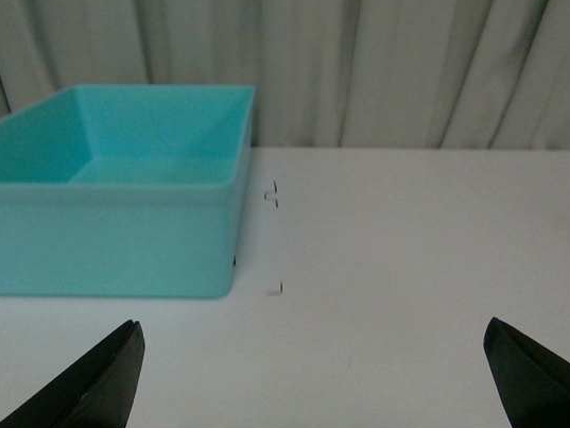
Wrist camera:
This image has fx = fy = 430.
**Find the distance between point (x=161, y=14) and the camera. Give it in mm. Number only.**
542

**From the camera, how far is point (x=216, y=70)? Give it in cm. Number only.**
57.4

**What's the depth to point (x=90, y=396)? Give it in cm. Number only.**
7.3

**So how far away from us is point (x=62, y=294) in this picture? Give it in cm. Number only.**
35.5

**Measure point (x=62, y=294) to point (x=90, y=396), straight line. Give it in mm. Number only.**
325

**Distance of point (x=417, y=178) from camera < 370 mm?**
No.

